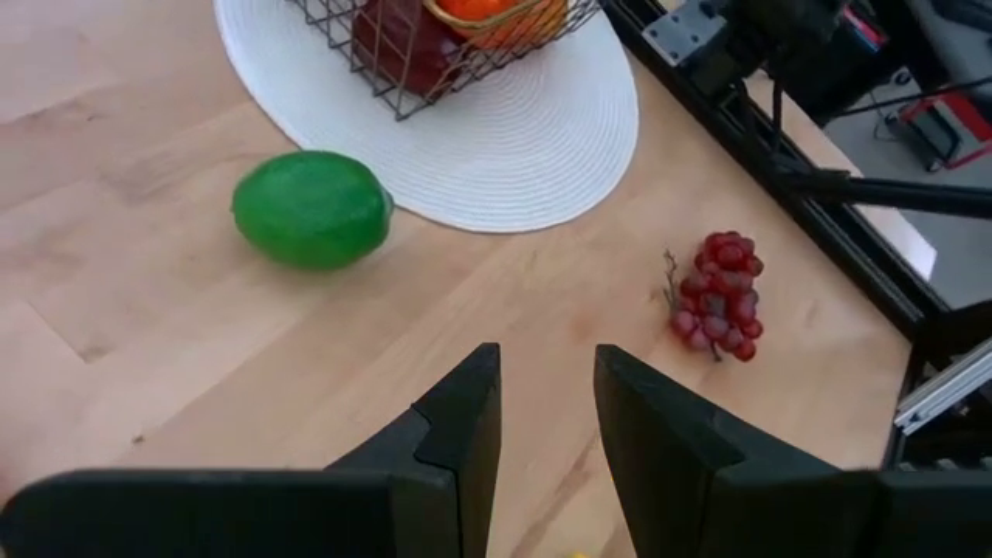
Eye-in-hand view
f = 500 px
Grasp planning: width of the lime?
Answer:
83mm
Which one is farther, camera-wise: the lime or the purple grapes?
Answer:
the purple grapes
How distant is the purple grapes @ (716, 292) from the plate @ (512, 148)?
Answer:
199mm
